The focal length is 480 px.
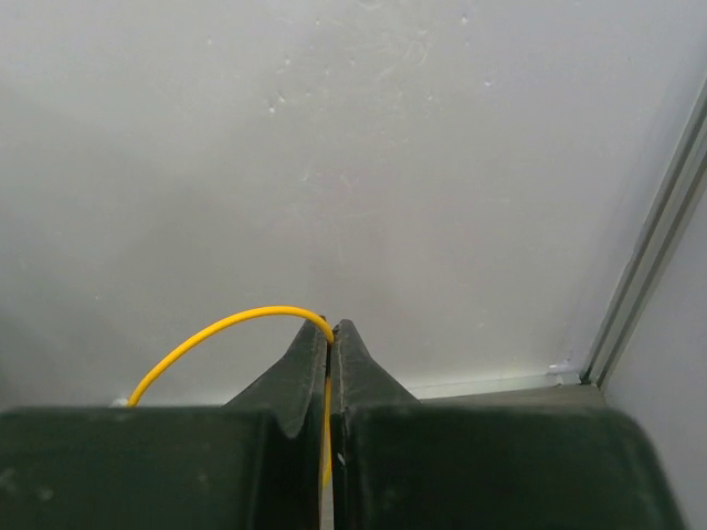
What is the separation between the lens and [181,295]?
608mm

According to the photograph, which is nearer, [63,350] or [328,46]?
[328,46]

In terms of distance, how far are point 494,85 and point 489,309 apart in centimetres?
31.3

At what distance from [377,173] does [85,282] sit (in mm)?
383

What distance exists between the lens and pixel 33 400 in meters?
0.71

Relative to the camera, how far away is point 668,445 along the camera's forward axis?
0.62 meters

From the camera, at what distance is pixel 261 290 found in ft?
2.01

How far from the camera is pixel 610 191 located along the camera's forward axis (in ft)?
1.86

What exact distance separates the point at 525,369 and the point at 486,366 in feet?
0.22

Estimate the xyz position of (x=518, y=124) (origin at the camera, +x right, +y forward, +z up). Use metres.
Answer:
(0.171, 0.503, 0.146)

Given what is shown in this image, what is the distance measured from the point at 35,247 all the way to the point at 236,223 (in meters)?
0.24

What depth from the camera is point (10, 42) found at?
41.2 cm

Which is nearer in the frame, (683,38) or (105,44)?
(105,44)

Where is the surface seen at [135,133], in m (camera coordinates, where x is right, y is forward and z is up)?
(-0.219, 0.472, 0.133)

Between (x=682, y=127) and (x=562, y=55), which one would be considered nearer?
(x=562, y=55)

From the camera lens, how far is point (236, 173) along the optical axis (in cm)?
51.1

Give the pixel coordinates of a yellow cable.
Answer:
(217,328)

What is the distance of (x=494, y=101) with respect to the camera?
48.5 centimetres
